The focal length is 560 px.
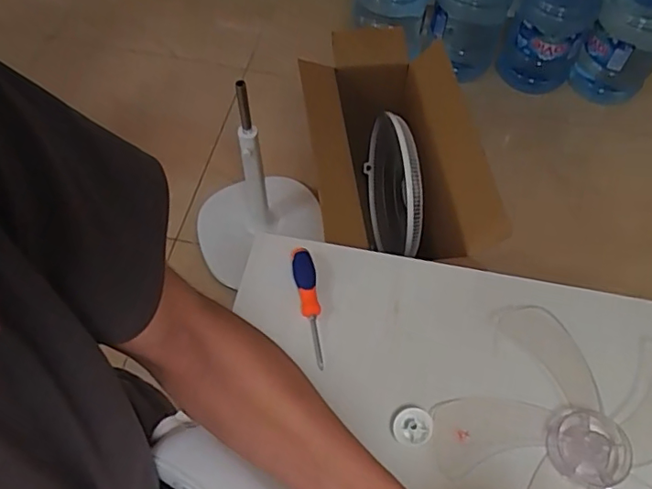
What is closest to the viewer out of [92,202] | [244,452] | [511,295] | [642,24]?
[92,202]

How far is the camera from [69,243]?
31.0 centimetres

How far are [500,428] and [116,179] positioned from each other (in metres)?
0.58

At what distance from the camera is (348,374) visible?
75.5cm

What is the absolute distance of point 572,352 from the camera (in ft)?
2.53

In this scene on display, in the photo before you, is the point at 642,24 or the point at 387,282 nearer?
the point at 387,282

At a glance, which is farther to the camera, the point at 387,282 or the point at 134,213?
the point at 387,282

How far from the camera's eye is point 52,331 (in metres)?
0.30

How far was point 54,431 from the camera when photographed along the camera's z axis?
0.31m

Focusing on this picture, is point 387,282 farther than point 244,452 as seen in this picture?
Yes

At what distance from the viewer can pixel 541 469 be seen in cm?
69.7

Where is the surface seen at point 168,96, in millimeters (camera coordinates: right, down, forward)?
(-574, -538, 2036)

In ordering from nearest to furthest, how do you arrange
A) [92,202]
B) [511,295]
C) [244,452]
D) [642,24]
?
[92,202] < [244,452] < [511,295] < [642,24]

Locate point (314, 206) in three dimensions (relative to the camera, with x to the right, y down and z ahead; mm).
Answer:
(-36, -119, 1748)

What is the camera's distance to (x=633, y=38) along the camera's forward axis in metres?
1.81

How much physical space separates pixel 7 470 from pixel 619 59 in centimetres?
212.3

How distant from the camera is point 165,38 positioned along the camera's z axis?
6.637 ft

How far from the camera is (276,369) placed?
16.73 inches

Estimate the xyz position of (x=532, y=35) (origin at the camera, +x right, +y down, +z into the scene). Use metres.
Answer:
(0.689, -0.698, 1.870)

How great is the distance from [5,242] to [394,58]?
1315mm

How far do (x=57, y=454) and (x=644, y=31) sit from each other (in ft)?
6.71

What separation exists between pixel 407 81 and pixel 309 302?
834 millimetres

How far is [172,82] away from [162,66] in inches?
2.67
